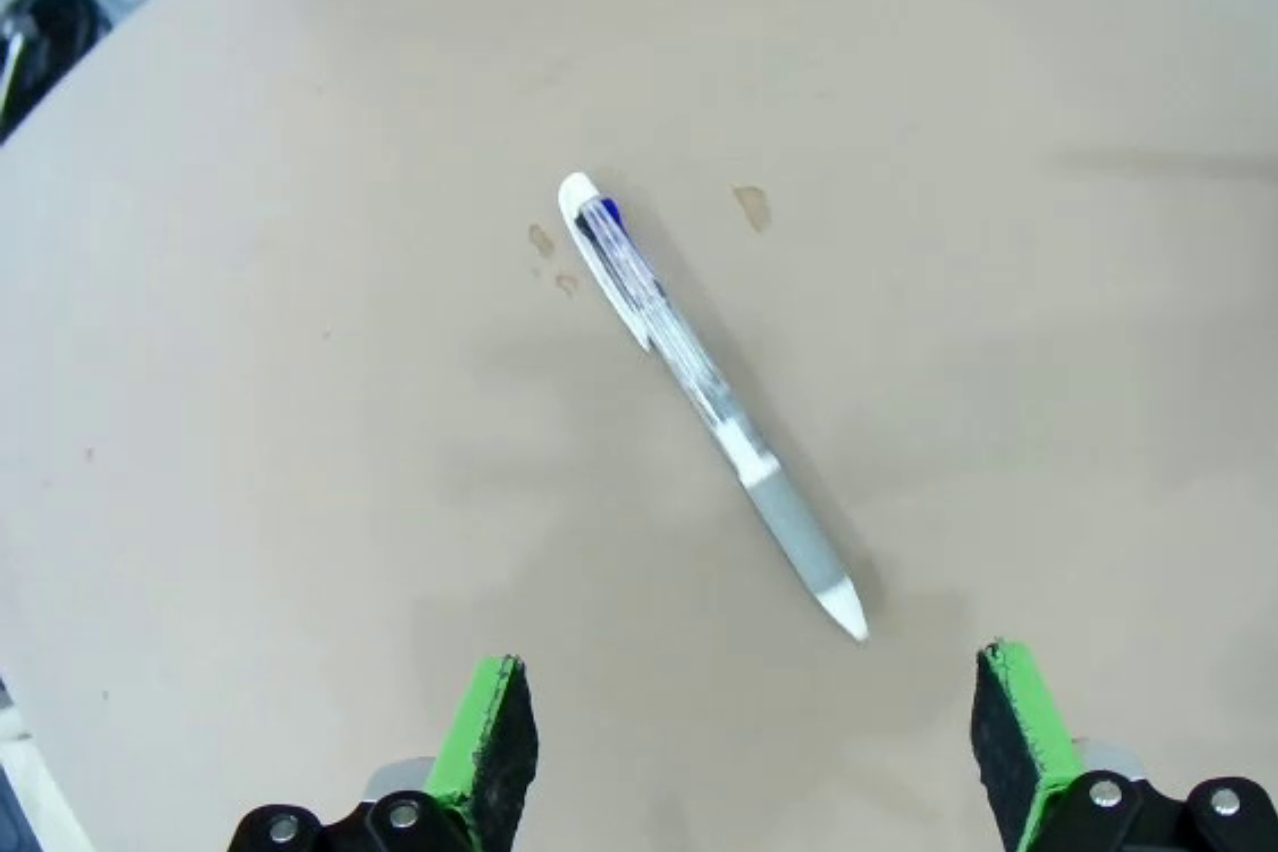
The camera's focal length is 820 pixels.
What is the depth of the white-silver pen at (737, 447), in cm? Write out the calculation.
True span ≈ 14.0 cm
Opposite edges: (566, 180), (860, 639)
Span in pixels = sqrt((860 - 566)^2 + (639 - 180)^2) = 545 px
Distance = focal length * true span / span in pixels = 820 * 14.0 / 545 = 21.1 cm
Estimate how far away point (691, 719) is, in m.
0.217
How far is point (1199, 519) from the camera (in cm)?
20.2
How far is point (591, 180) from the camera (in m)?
0.203
